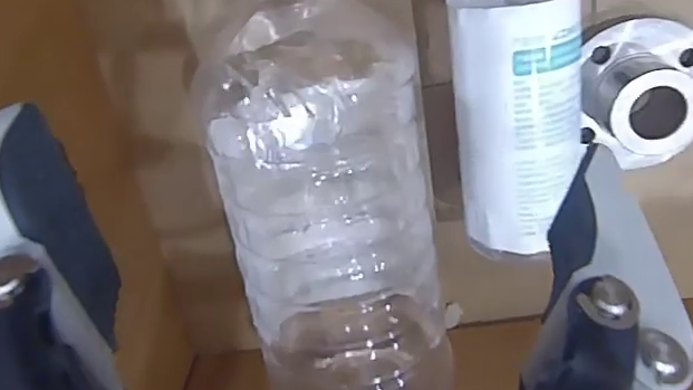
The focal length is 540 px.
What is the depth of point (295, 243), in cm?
15.3
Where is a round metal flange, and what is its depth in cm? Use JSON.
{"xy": [648, 72], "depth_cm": 16.9}
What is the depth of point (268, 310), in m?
0.164
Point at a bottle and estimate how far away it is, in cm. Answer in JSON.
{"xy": [307, 93], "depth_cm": 14.1}
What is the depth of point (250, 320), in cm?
23.6
